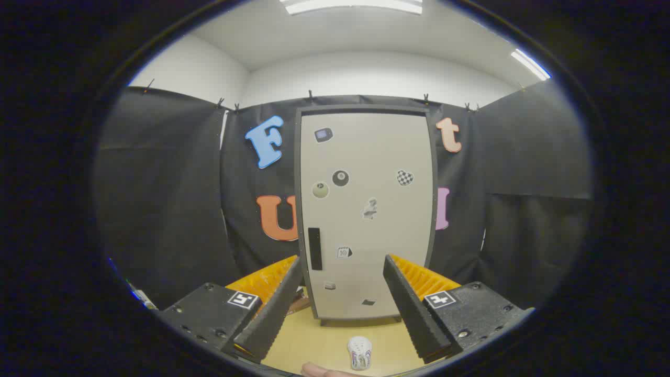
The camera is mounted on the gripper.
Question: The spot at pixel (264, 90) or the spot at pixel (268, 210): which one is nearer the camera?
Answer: spot at pixel (268, 210)

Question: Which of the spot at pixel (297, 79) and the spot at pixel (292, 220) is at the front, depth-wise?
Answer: spot at pixel (292, 220)

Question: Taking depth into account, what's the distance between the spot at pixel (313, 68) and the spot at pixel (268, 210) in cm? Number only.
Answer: 145.0

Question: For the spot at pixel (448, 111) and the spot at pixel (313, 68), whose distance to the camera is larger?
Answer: spot at pixel (313, 68)

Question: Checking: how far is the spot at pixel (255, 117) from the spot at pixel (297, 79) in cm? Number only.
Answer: 58.6

